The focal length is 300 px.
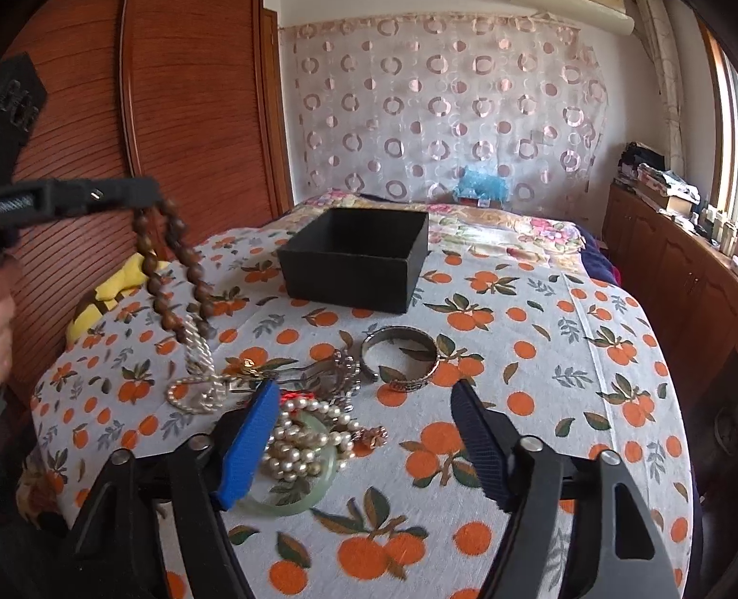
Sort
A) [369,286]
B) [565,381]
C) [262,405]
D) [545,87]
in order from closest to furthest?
1. [262,405]
2. [565,381]
3. [369,286]
4. [545,87]

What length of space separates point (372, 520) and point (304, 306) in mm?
210

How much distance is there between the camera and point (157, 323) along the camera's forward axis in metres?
0.28

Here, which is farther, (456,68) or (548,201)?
(548,201)

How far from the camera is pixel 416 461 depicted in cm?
15.6

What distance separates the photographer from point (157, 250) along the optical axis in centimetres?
79.4

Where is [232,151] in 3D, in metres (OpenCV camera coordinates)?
(-0.572, -0.632, 1.044)

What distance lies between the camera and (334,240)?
374 mm

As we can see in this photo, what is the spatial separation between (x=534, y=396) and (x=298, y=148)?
95.66 inches

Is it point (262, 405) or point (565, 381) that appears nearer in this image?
point (262, 405)

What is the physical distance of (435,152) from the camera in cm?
185.1

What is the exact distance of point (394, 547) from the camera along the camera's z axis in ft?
0.37

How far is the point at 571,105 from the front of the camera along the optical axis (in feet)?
4.16

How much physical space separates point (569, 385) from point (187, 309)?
0.39 meters

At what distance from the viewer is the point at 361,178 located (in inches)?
83.86

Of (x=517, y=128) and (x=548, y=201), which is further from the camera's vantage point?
(x=548, y=201)

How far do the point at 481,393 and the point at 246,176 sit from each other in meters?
1.31

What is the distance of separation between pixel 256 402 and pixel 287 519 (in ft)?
0.30

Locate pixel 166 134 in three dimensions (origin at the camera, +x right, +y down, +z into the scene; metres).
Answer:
(-0.682, -0.568, 0.711)

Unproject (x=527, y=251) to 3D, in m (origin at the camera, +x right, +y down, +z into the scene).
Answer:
(0.604, -0.188, 1.006)

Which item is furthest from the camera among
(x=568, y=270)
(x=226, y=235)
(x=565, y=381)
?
(x=568, y=270)

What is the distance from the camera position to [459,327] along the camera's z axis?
0.25 meters

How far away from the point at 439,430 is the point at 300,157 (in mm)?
2419
